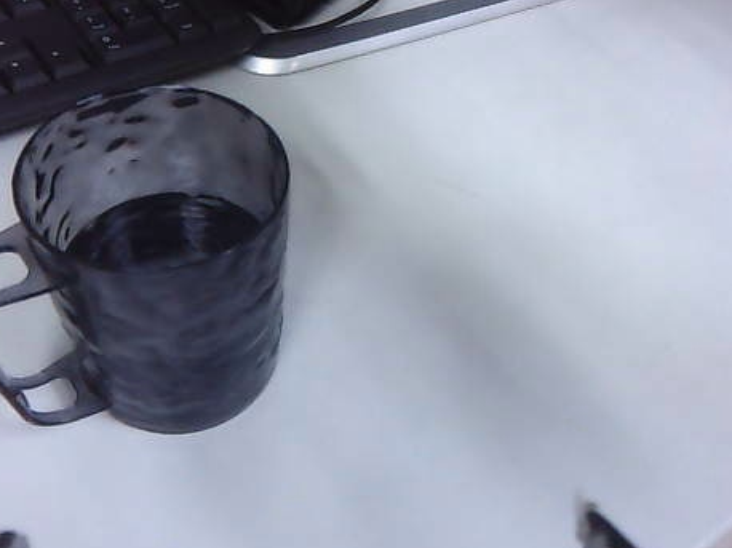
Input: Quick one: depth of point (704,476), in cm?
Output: It's roughly 27.3 cm from the lens.
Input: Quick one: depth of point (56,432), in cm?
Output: It's roughly 25.9 cm from the lens.
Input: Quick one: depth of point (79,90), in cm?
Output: It's roughly 34.2 cm from the lens.
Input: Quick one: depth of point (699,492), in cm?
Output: It's roughly 26.9 cm from the lens.
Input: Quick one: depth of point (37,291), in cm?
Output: It's roughly 19.7 cm from the lens.
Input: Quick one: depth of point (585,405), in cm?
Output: It's roughly 28.7 cm from the lens.
